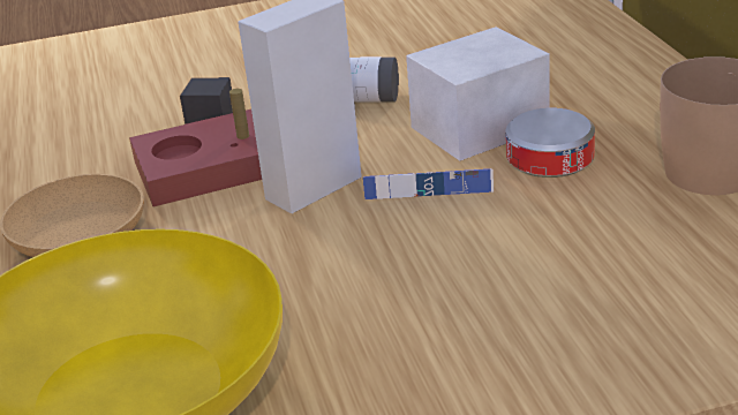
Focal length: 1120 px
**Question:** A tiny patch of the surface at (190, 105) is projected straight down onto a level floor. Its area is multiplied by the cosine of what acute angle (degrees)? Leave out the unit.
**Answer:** 90

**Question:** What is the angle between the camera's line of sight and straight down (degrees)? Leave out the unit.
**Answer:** 59

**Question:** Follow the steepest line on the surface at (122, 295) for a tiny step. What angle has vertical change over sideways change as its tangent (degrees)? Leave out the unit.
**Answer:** 41

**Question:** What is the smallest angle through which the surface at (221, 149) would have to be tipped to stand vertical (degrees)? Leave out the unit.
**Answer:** 90

